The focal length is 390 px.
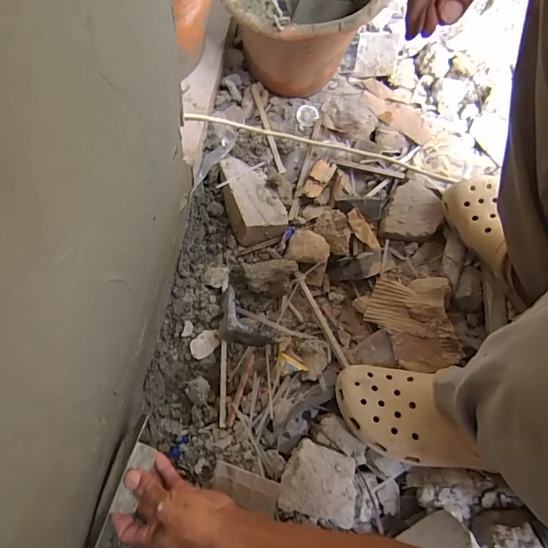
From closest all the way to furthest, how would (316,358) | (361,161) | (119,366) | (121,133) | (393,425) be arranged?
(121,133) → (119,366) → (393,425) → (316,358) → (361,161)

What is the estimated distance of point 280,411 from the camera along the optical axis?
0.520m

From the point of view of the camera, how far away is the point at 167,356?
1.891 feet

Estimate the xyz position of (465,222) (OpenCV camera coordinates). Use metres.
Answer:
(0.275, -0.073, 0.609)

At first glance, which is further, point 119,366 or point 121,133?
point 119,366

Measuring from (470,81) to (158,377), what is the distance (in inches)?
28.89

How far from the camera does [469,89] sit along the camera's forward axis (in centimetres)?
74.5

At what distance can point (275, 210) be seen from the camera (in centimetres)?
61.3

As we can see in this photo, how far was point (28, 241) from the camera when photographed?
0.622ft

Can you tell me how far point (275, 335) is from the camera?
1.902 ft

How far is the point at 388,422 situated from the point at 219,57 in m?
0.600

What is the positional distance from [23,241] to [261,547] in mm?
332

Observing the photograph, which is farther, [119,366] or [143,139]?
[119,366]

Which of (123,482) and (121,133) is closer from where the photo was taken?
(121,133)

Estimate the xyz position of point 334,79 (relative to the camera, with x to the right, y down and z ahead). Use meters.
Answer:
(0.105, -0.346, 0.737)

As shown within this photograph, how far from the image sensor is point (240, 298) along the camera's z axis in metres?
0.603

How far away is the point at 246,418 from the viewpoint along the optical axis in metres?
0.530

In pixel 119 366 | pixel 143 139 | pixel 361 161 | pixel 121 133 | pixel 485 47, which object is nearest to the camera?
pixel 121 133

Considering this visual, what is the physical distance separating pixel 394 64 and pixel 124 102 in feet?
1.973

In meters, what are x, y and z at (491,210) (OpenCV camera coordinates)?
(0.304, -0.089, 0.597)

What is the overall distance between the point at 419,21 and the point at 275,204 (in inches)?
11.67

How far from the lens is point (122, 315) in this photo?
0.386 m
